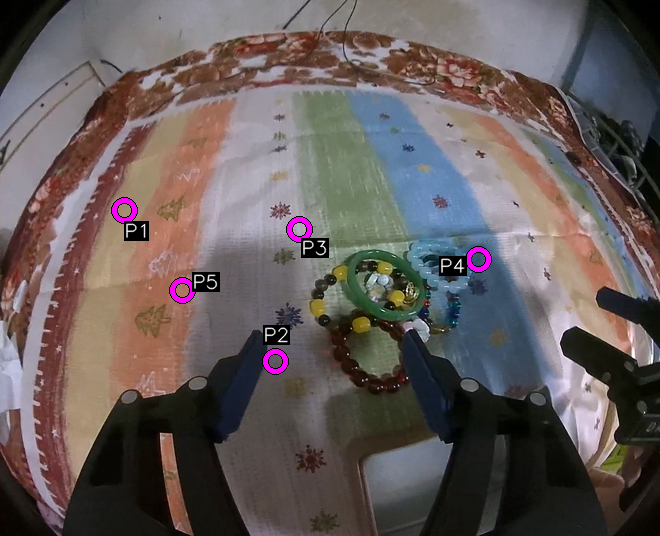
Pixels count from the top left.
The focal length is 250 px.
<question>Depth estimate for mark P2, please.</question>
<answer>185 mm</answer>
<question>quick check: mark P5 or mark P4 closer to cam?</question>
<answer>mark P5</answer>
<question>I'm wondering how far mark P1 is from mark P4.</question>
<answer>452 mm</answer>
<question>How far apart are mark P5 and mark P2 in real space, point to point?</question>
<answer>111 mm</answer>
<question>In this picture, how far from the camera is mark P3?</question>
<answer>249 mm</answer>
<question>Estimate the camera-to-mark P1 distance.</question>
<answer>250 mm</answer>
